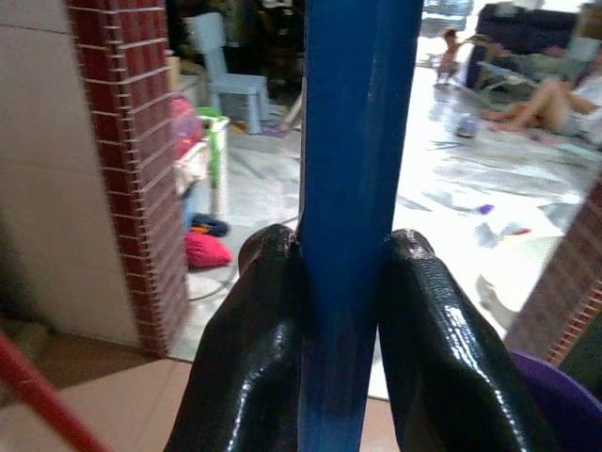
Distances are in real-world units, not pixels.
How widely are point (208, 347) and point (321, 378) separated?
40mm

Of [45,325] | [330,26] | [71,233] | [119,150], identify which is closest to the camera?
[330,26]

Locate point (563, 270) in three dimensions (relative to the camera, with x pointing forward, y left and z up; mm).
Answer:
(811, -561, -109)

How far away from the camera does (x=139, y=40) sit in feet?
2.113

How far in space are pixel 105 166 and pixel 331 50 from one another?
0.717 meters

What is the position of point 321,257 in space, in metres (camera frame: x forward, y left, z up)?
(0.078, -0.005, -0.008)

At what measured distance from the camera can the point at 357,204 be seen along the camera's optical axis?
0.072m

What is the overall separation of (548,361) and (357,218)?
0.955 metres

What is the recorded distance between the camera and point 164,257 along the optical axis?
87.0 centimetres

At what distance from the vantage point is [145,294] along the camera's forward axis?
2.791 ft

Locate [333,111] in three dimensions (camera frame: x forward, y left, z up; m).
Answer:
(0.068, -0.006, 0.019)

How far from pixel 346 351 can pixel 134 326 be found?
954 millimetres

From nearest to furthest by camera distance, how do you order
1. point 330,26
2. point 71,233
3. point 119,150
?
point 330,26 → point 119,150 → point 71,233

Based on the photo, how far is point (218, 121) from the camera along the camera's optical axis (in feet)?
4.121

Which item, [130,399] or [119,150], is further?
[130,399]

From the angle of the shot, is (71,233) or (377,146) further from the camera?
(71,233)

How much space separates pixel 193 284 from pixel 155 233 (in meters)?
0.415

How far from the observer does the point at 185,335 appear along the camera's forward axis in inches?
40.39

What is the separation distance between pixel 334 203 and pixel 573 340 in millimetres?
921

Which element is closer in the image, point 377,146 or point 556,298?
point 377,146

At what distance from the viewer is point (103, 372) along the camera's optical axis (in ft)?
3.016

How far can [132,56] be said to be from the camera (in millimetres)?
629

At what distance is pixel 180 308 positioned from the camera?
3.315 feet
